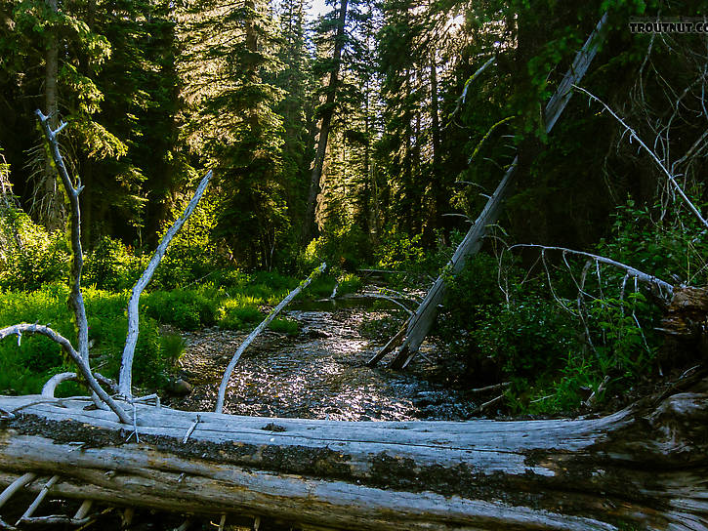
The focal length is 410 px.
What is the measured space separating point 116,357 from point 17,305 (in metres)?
2.94

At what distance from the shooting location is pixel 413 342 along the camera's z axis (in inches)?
270

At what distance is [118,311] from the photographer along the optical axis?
24.8ft

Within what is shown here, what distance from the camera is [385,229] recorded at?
63.6 ft

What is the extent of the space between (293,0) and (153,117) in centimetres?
2228

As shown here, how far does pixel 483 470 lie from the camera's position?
85.1 inches

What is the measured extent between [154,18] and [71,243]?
80.7ft

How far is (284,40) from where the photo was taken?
1717 cm

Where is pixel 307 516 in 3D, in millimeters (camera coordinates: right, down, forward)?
(-247, 1332, 2183)

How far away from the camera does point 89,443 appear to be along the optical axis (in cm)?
251

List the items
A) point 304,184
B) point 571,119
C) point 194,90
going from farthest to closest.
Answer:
point 304,184
point 194,90
point 571,119

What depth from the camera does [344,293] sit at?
16.3m

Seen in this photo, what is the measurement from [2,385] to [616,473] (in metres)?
5.74

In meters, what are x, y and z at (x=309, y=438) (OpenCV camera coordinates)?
(-0.27, 1.04, 2.46)

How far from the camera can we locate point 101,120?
16945 millimetres

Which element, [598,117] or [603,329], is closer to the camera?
[603,329]

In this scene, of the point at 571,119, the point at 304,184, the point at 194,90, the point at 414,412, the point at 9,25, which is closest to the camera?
the point at 414,412

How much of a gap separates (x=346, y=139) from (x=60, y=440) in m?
19.8

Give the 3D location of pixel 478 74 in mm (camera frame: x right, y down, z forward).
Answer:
(2033, -3125, 6708)

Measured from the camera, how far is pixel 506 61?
239 inches

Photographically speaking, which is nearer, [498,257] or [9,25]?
[498,257]

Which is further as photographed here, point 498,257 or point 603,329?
point 498,257

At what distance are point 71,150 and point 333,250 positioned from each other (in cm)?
1243
